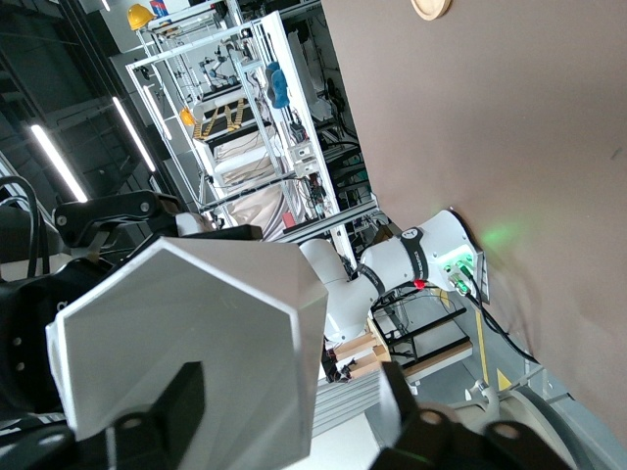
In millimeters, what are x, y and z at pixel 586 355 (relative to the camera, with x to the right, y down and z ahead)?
(463, 205, 643)

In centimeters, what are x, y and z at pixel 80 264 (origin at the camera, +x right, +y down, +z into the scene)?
(-15.3, 1.9, 24.5)

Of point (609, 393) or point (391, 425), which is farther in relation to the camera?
point (609, 393)

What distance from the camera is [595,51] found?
1.378 feet

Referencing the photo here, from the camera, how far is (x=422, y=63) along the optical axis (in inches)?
31.66

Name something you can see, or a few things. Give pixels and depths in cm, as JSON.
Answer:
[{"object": "cup", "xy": [196, 323], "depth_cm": 17.1}]

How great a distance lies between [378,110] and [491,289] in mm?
636

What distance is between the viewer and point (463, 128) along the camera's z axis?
0.746m

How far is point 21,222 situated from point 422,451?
0.316 m

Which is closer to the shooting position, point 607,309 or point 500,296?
point 607,309

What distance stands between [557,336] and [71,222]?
2.589 feet

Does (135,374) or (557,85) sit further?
(557,85)

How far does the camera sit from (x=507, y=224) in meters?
0.724

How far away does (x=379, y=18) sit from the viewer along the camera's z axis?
0.923 meters

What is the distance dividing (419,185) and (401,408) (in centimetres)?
103.7

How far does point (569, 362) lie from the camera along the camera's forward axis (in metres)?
0.699

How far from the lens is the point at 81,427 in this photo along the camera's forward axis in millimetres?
139

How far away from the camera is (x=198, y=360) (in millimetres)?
169
